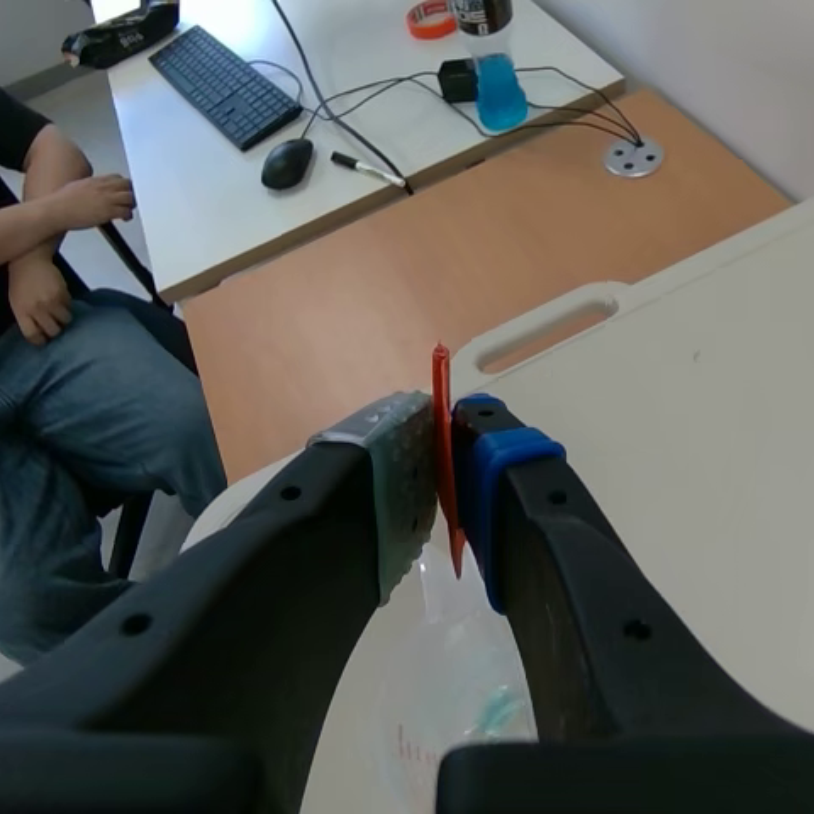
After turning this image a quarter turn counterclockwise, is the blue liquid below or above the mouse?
above
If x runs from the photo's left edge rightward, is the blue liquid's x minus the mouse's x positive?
yes
